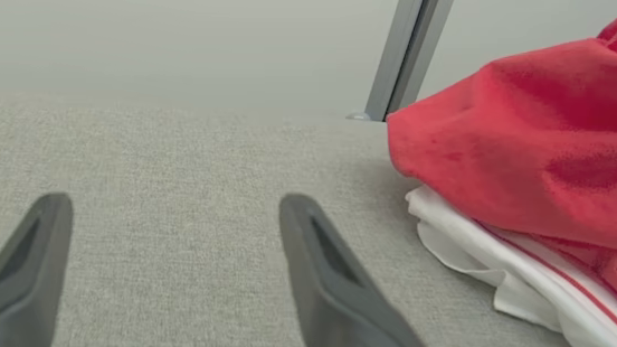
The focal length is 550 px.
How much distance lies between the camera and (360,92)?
2.486 ft

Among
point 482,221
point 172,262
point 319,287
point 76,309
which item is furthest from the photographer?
point 482,221

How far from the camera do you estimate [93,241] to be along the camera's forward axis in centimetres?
24.7

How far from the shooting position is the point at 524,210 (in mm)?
258

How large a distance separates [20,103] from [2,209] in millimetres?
155

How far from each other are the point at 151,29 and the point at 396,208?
46.0 centimetres

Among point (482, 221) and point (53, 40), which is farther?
point (53, 40)

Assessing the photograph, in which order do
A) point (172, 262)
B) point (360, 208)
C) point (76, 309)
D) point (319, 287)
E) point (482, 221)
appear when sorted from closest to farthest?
point (319, 287)
point (76, 309)
point (172, 262)
point (482, 221)
point (360, 208)

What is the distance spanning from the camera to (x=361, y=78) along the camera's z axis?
2.452 feet

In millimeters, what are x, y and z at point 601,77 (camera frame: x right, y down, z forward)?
(114, -38, 245)

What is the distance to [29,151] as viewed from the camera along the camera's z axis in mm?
304

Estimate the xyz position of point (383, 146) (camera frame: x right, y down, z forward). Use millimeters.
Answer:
(49, -18, 393)

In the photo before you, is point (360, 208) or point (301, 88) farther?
point (301, 88)

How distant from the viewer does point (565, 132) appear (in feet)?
0.84

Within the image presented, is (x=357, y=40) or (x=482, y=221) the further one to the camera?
(x=357, y=40)

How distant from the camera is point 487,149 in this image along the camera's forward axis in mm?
266

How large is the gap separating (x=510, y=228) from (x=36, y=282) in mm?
230

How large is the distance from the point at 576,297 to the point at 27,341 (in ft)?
0.77

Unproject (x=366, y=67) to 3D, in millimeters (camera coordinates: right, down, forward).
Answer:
(70, -135, 740)

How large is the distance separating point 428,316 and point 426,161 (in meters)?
0.08

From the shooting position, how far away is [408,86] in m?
0.77

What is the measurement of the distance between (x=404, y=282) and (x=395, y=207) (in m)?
0.06

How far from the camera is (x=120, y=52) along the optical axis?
0.67 meters
